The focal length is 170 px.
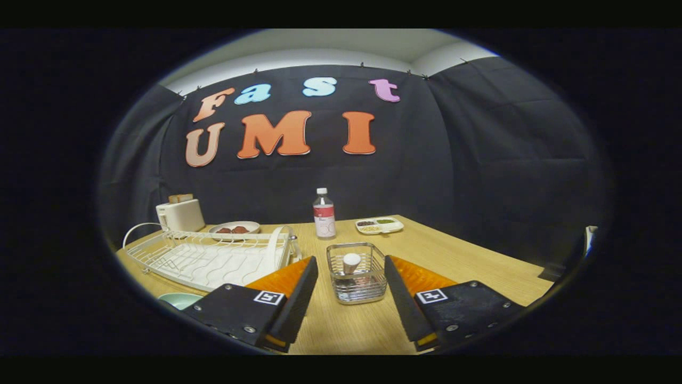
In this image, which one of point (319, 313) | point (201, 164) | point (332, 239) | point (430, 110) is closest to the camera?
point (319, 313)

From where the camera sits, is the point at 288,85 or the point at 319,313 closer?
the point at 319,313

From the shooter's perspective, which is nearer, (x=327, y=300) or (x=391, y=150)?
(x=327, y=300)

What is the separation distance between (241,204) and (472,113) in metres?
1.274

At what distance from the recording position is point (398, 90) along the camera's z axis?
0.781m

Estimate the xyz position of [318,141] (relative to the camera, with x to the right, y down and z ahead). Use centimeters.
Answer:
(-11.8, -29.7, 73.2)

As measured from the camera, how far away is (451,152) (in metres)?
0.818

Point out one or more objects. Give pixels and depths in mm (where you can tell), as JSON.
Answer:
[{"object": "wooden table", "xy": [469, 256], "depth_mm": 315}, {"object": "white toaster", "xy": [180, 214]}, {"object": "divided white snack tray", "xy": [379, 225], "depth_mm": 584}, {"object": "white wire dish rack", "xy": [213, 257]}, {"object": "pale green plate", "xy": [178, 300]}, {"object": "small wire basket", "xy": [357, 273]}]

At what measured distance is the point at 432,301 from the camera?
0.197 ft

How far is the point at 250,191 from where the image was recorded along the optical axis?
702 millimetres

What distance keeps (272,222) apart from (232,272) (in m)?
0.471

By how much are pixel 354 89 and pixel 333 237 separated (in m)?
0.818

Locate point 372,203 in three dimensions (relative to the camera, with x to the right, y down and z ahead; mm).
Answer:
(128, 23, 809)

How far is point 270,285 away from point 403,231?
524mm

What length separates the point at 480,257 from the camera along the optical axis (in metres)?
0.291

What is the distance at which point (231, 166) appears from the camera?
0.671 metres

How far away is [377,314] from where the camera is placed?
0.612 ft

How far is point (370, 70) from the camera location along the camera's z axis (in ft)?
2.409
